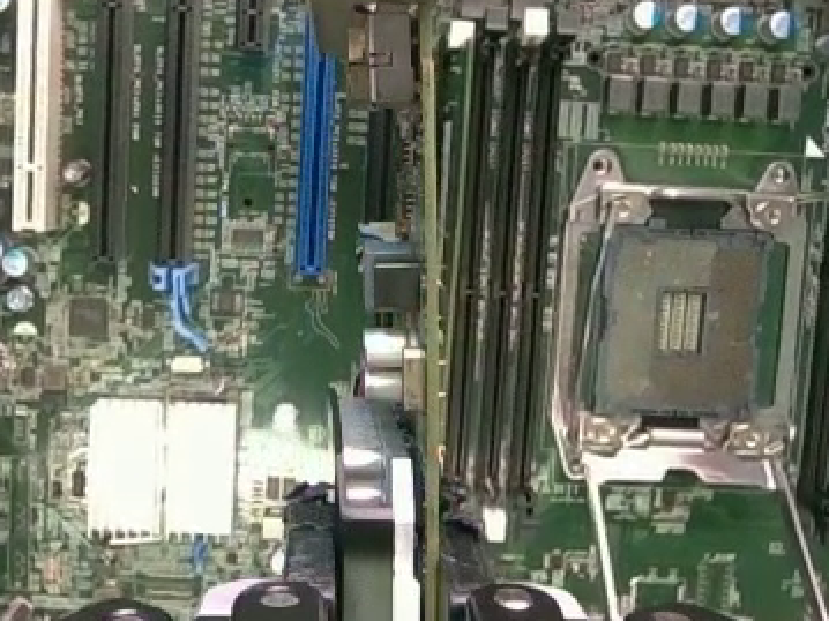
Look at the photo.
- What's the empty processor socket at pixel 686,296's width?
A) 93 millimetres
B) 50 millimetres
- B
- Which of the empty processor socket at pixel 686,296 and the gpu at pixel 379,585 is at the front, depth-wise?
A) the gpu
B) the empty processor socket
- A
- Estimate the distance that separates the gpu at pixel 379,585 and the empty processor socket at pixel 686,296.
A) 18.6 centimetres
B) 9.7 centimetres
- A
